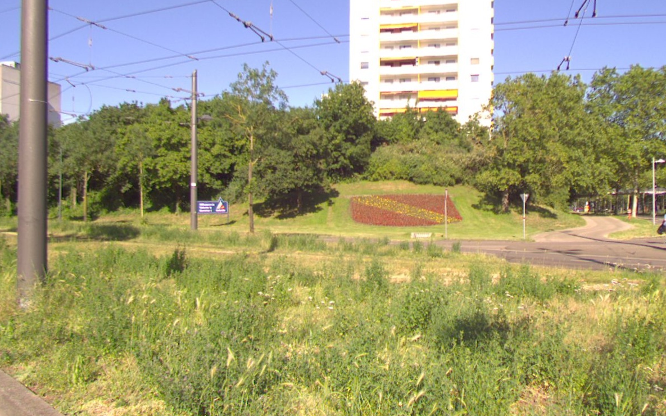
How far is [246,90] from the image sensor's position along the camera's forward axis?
2561 centimetres

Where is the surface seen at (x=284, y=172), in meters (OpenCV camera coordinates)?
(-3.67, -2.64, 43.42)

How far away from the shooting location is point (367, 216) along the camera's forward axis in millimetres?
45429

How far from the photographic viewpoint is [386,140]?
5750cm

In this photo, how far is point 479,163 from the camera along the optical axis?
52.8 metres

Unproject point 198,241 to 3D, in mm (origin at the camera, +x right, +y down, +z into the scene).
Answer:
(-5261, 1264, 22667)

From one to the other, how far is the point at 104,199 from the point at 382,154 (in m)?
38.6

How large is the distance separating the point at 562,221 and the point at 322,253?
122ft

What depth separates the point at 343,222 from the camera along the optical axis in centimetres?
4523

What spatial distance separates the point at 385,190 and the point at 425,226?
10.8 metres

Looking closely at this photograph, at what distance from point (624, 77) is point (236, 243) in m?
68.8

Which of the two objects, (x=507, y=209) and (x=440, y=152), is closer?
(x=507, y=209)

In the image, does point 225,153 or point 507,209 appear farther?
point 225,153

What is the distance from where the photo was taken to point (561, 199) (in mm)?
62224

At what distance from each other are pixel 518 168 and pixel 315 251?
3733 centimetres

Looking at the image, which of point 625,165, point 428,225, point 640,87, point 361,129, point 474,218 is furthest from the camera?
point 625,165

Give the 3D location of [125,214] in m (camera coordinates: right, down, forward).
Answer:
(-23.26, 0.70, 65.48)

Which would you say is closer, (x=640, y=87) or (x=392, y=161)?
(x=392, y=161)

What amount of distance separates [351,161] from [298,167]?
9.04m

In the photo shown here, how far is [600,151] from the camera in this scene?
66.7 metres

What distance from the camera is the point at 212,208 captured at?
4667 cm

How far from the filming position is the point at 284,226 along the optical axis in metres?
45.9

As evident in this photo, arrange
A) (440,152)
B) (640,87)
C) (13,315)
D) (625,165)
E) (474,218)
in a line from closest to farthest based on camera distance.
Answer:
(13,315) → (474,218) → (440,152) → (640,87) → (625,165)
